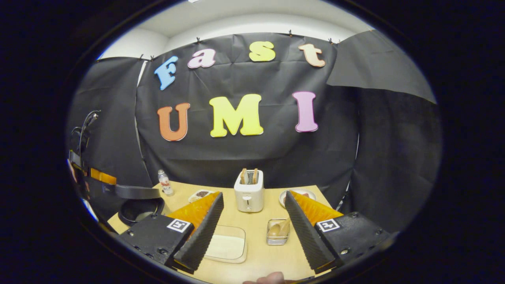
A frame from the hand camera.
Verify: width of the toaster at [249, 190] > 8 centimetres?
yes
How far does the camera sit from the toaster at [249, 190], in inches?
19.7 inches
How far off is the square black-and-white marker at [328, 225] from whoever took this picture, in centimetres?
5.8 centimetres
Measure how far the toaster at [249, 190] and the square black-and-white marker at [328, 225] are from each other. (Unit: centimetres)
47.4 centimetres
